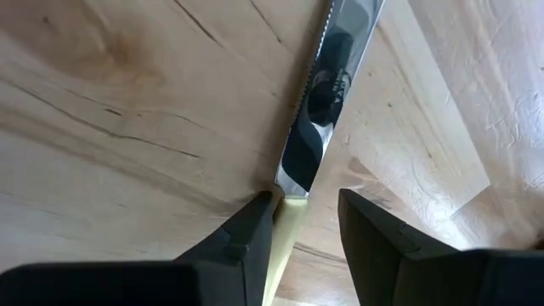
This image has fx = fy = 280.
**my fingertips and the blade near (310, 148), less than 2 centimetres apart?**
No.

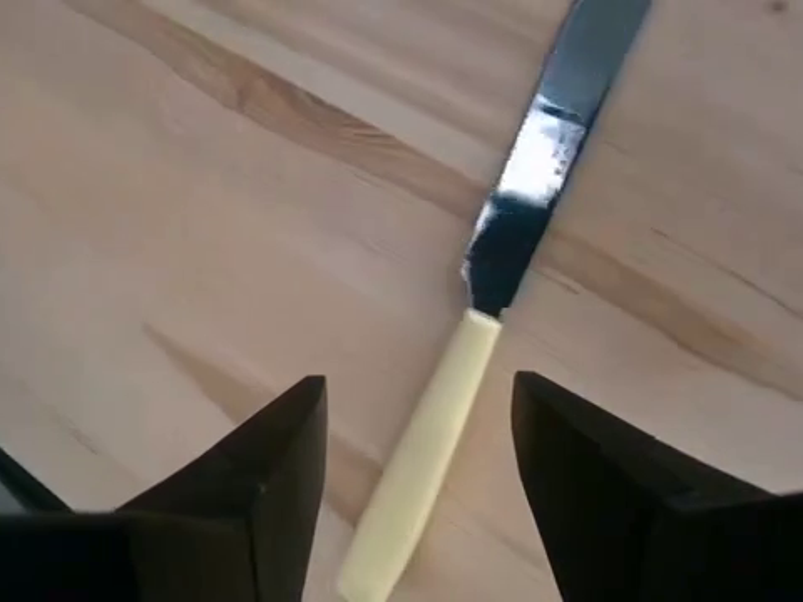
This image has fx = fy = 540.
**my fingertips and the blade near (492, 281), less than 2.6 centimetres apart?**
No.

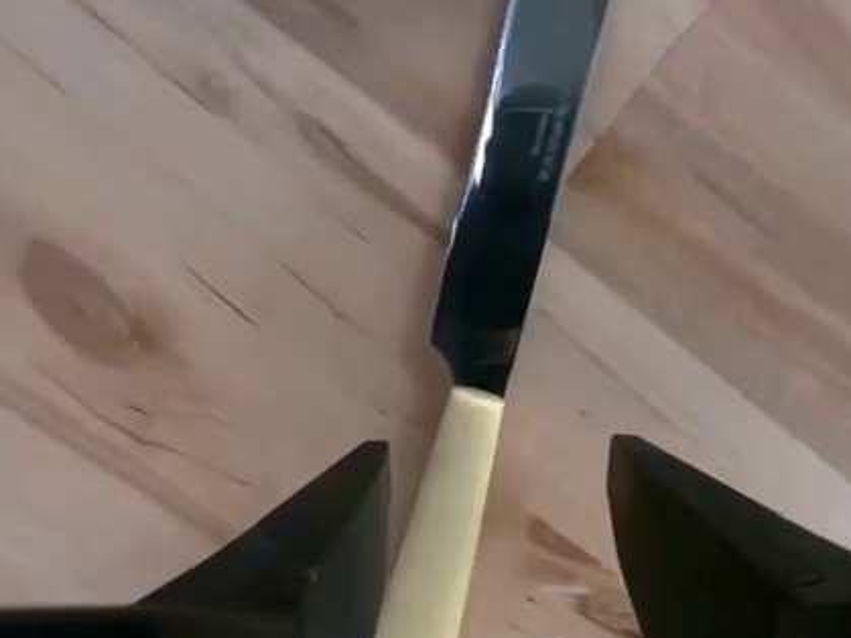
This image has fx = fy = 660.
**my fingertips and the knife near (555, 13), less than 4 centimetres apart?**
No.

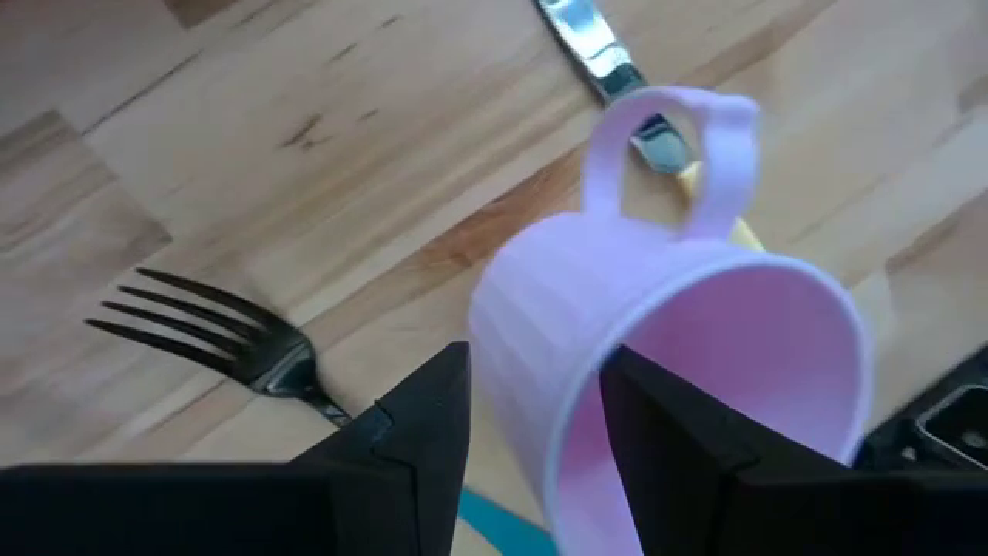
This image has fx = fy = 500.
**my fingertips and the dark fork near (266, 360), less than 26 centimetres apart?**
Yes.

